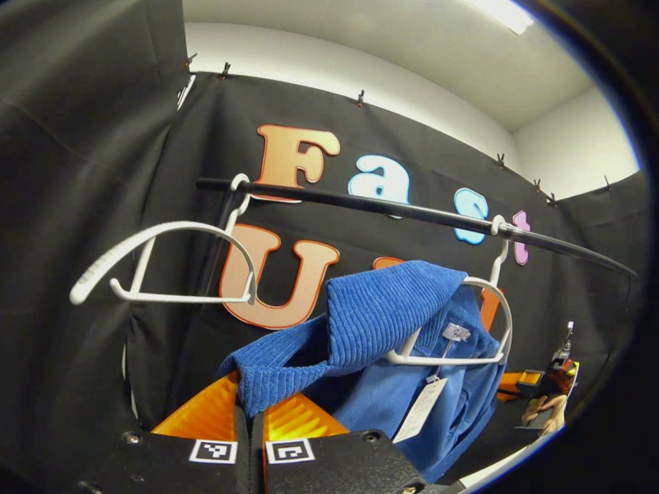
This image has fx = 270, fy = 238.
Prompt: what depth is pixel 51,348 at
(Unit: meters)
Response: Depth: 0.284 meters.

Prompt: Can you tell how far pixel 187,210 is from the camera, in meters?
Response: 0.726 meters.

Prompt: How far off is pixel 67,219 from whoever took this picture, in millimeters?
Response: Roughly 327 millimeters from the viewpoint.

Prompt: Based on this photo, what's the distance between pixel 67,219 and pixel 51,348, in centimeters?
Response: Close to 34.7 centimeters.

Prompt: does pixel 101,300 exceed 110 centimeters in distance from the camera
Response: no

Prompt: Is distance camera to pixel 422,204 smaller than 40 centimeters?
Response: no

